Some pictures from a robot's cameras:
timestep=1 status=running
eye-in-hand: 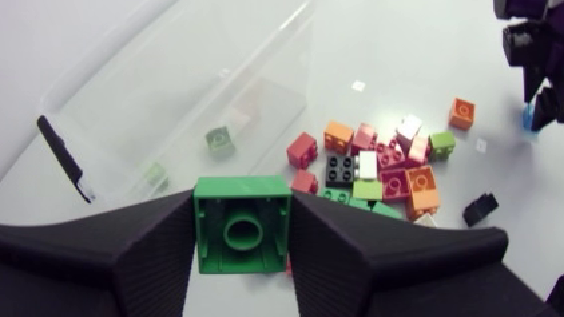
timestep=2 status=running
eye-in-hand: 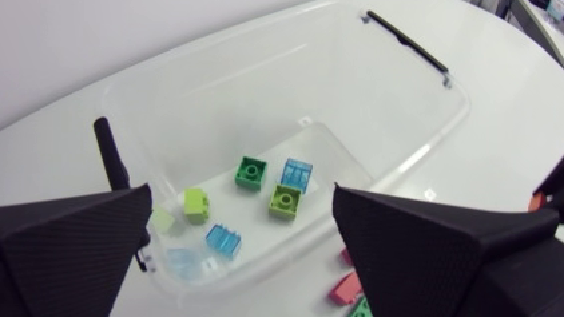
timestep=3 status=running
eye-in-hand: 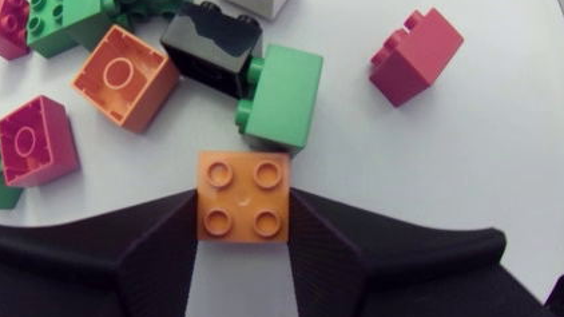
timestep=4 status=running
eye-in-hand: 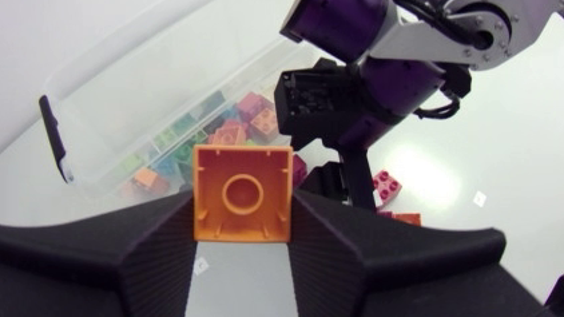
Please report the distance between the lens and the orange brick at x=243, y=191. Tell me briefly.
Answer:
The camera is 10.1 cm from the orange brick at x=243, y=191.
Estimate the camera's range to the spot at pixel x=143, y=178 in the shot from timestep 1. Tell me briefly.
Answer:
It's about 18.1 cm away.
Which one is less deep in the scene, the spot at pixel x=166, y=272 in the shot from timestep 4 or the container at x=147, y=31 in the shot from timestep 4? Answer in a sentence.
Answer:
The spot at pixel x=166, y=272 in the shot from timestep 4 is nearer the lens.
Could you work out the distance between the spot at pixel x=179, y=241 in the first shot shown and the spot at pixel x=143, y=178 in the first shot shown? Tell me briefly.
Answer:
Close to 11.9 cm.
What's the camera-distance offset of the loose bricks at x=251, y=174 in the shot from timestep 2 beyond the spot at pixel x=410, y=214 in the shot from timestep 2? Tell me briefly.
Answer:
About 28.6 cm further away.
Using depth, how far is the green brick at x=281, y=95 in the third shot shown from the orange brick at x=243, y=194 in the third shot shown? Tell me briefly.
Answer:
Roughly 3.5 cm.
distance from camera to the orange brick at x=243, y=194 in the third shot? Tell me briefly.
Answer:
10.0 cm, roughly.
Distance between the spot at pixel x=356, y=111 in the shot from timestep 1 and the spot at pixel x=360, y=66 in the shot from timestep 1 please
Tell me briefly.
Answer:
8.4 cm or so.
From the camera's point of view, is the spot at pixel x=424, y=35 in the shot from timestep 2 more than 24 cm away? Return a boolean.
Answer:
True
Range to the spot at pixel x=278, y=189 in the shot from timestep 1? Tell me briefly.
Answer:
That's 10.0 cm.
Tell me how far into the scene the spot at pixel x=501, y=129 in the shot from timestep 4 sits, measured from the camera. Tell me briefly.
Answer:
It's 36.4 cm away.
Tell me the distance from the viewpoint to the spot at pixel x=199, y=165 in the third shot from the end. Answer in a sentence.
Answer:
The spot at pixel x=199, y=165 in the third shot from the end sits about 34.0 cm away.
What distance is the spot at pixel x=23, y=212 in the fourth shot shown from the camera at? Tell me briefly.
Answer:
Its depth is about 36.4 cm.
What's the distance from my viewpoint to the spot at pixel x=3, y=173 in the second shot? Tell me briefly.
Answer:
That's 34.0 cm.
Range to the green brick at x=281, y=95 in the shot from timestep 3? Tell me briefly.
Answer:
Roughly 9.3 cm from the viewpoint.
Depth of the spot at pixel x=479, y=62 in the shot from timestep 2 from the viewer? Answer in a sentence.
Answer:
The camera is 54.5 cm from the spot at pixel x=479, y=62 in the shot from timestep 2.
